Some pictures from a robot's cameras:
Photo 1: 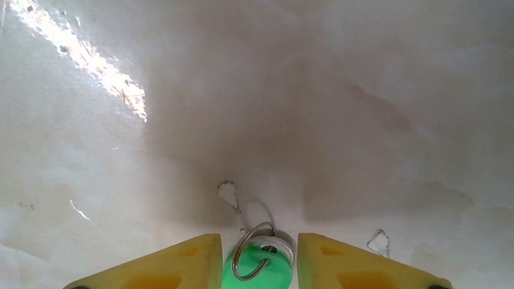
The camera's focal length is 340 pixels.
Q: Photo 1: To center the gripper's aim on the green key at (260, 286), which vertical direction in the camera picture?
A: down
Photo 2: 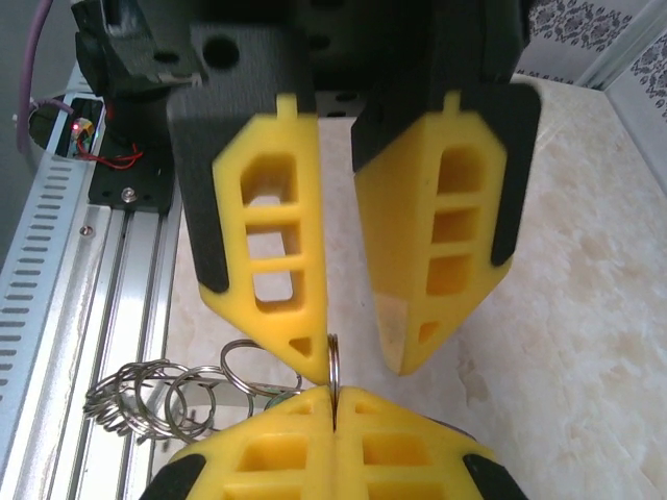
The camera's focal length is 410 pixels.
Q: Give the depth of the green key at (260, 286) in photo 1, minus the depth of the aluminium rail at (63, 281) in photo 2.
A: -8.9 in
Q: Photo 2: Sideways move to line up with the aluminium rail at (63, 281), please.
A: left 8.7 in
